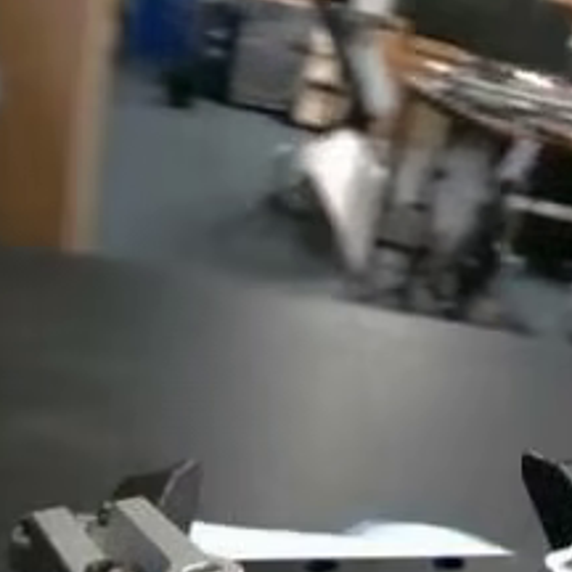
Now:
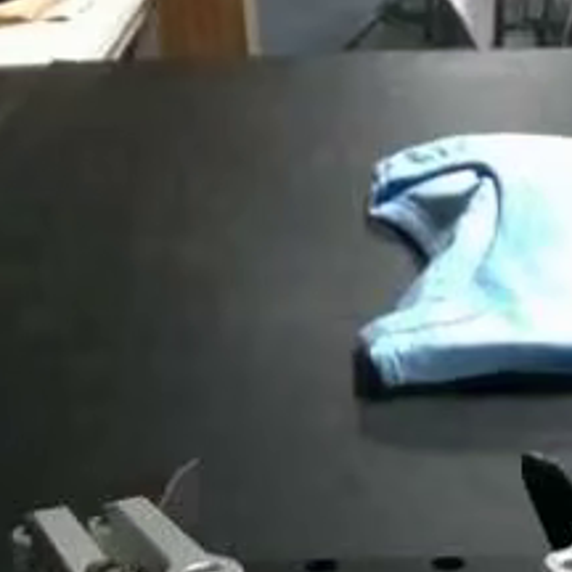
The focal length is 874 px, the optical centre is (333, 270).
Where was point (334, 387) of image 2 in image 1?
out of view
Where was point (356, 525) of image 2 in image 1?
out of view
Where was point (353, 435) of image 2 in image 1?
out of view
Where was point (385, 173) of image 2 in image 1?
hidden
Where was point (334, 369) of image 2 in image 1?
out of view
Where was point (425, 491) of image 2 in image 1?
out of view
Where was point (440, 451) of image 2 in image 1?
out of view
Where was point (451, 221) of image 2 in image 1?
out of view
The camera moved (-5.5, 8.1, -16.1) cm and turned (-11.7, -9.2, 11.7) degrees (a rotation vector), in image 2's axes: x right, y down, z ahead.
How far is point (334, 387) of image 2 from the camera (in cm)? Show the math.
In image 1: out of view, so can't triangulate
Depth: about 35.7 cm
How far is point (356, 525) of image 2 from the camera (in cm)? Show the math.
In image 1: out of view, so can't triangulate
Depth: about 29.3 cm
